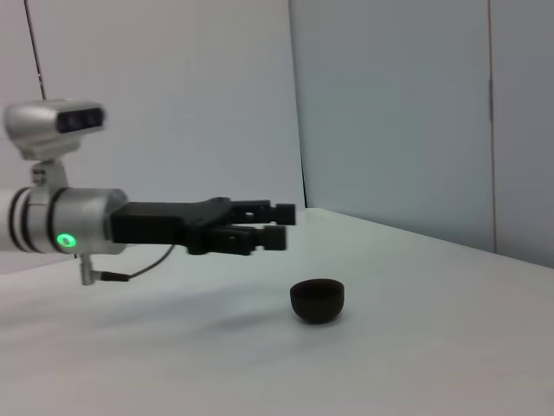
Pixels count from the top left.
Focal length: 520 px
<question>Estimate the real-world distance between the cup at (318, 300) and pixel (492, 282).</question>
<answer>The segment joining the cup at (318, 300) and pixel (492, 282) has a length of 19.6 cm.</answer>
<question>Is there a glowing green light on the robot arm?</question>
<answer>Yes, there is.</answer>
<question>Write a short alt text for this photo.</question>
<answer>A robot arm with a black gripper reaches out over a white surface near a small dark bowl.</answer>
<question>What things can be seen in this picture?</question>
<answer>A silver robot arm with a camera and black gripper, a cable, a small dark bowl, a white surface and pale wall panels.</answer>
